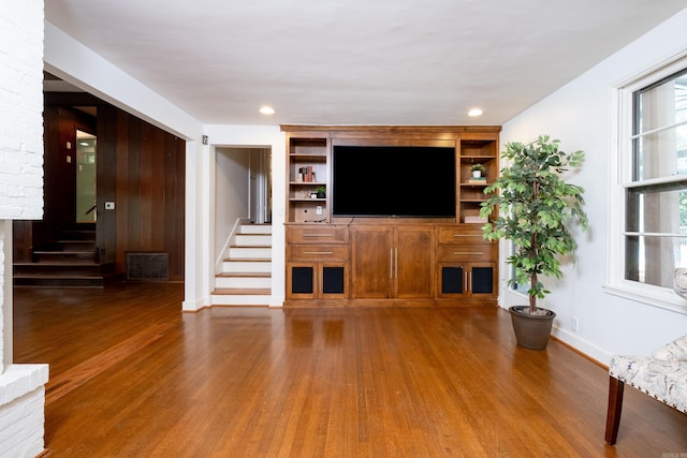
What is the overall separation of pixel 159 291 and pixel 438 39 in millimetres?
5312

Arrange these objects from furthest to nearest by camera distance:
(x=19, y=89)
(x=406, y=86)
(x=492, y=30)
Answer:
(x=406, y=86) → (x=492, y=30) → (x=19, y=89)

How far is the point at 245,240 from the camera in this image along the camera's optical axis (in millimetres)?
5145

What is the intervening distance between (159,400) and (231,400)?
1.49ft

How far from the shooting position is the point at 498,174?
416 centimetres

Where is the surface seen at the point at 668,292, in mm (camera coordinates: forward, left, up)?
(2074, -2185, -426)

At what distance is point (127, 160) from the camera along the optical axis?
581cm

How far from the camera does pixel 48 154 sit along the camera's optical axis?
5.75m

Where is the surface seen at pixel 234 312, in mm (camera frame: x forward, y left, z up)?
(3908, 1382, -1062)

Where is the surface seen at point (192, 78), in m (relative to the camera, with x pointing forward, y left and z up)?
(2.76, 1.35, 1.35)

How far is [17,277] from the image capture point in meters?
5.21

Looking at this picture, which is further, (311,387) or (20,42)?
(311,387)

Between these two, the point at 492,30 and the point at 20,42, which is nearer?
the point at 20,42

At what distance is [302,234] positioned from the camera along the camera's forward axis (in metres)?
4.13

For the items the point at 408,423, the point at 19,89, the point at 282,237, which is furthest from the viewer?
the point at 282,237

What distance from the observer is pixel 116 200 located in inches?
228

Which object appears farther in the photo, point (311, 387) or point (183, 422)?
point (311, 387)

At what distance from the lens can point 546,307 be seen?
3.23 m

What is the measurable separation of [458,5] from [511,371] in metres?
2.51

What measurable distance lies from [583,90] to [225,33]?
2.97 metres

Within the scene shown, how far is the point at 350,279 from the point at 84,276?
467cm

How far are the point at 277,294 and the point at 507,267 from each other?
3.08 meters

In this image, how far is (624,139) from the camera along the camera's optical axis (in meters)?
2.39
